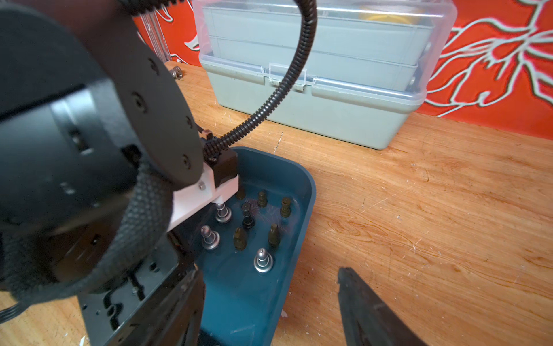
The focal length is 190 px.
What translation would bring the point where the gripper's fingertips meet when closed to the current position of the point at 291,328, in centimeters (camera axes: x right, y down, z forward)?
(2.2, 11.4, 11.9)

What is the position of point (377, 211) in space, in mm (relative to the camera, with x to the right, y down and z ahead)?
(166, 62, 300)

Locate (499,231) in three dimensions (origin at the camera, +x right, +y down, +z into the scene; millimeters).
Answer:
(324, 83, 273)

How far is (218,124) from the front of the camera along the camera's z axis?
1.503 feet

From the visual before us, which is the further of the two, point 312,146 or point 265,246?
point 312,146

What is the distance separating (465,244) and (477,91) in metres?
0.33

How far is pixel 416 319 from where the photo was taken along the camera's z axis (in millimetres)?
215

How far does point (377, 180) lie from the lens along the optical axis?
0.34 metres

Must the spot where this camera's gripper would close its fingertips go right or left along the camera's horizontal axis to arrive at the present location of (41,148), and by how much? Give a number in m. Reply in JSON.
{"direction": "left", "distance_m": 0.075}

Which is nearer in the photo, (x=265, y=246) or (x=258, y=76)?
(x=265, y=246)

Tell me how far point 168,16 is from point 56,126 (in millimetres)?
793

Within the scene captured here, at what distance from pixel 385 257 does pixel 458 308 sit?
0.08 metres

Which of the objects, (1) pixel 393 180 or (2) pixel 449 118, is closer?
(1) pixel 393 180

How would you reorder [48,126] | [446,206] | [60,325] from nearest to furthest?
[48,126] < [60,325] < [446,206]

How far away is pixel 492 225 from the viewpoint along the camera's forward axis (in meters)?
0.28

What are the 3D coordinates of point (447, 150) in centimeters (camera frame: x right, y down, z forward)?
(34.5, -3.3, 37.7)

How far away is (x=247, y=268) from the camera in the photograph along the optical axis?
0.25 m

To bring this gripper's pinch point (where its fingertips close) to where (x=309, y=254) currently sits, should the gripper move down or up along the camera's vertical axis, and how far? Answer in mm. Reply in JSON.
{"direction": "down", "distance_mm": 58}

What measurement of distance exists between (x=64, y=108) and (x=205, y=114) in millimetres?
451

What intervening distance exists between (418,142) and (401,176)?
0.11m

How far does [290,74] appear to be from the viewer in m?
0.13

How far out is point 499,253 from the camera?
256 mm

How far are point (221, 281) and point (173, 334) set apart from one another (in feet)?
0.63

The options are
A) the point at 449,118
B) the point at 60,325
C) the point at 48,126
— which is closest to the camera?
the point at 48,126

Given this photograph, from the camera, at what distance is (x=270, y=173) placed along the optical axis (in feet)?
1.02

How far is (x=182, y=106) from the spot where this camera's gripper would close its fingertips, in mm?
94

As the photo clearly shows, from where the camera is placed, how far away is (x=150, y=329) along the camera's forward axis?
6.1cm
